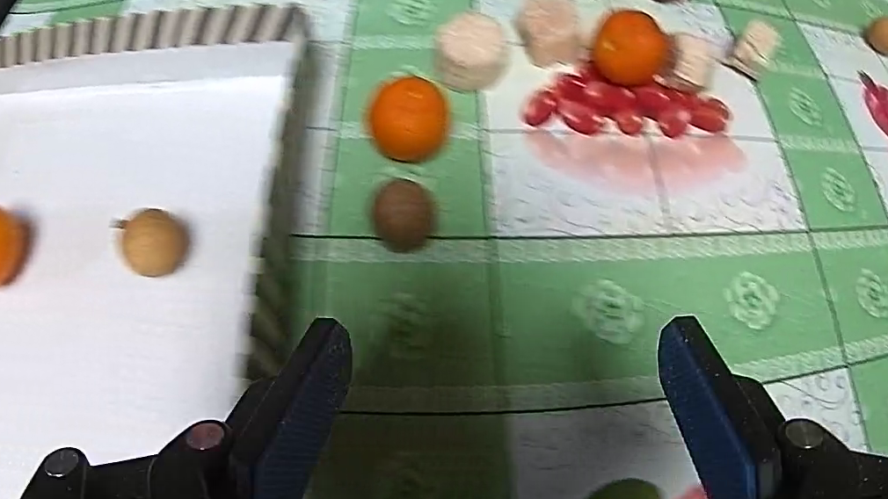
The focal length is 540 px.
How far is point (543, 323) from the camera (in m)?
0.173
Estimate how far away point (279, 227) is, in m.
0.156
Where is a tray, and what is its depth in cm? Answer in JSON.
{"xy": [83, 126], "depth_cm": 18.6}
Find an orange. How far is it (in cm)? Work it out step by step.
Location: (405, 118)
Edge pixels: (407, 75), (407, 162)
Apparent span = 162 − 75 = 87 px
Real span ≈ 3.1 cm
Depth = focal length × real span ÷ apparent span = 540 × 3.1 ÷ 87 = 19.2 cm
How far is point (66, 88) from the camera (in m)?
0.195
